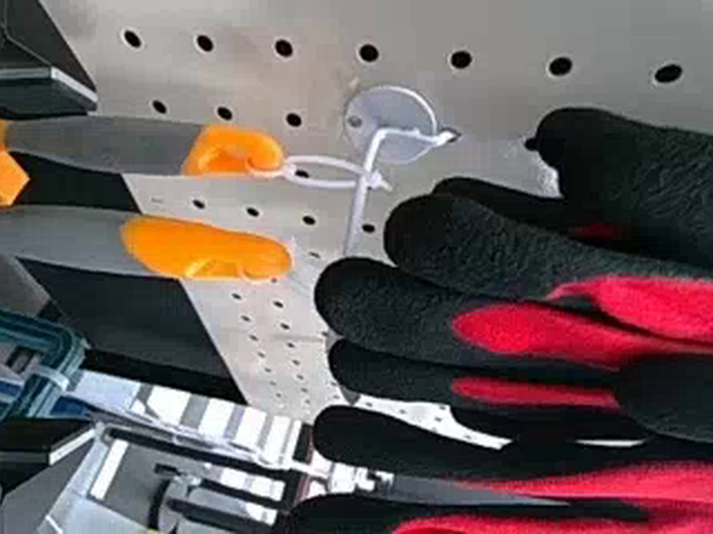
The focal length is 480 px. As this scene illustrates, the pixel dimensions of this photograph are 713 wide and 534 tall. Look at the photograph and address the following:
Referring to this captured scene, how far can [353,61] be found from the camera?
0.159 meters

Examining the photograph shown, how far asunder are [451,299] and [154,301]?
1.378ft

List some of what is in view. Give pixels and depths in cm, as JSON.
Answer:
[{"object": "hook", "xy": [386, 123], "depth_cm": 17.3}, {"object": "handle", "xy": [101, 132], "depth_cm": 16.0}]

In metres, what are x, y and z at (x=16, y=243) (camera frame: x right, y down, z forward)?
(-0.097, -0.007, 0.130)

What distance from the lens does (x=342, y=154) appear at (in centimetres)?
19.1

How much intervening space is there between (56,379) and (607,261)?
23.3 centimetres

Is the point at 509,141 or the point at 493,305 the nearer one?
the point at 493,305

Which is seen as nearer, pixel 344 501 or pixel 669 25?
pixel 344 501

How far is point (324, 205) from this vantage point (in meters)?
0.220

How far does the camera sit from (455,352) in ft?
0.281

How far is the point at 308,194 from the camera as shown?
0.713 ft

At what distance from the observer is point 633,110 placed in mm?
155

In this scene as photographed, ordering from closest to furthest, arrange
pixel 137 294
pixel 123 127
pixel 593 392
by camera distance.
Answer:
1. pixel 593 392
2. pixel 123 127
3. pixel 137 294

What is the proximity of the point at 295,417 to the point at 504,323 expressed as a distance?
444 millimetres

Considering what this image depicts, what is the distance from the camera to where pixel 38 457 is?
11.5 centimetres

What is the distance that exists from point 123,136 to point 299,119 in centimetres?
6.5

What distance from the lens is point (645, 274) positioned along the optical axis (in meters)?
0.067

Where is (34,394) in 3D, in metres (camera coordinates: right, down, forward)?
(-0.145, 0.058, 0.206)
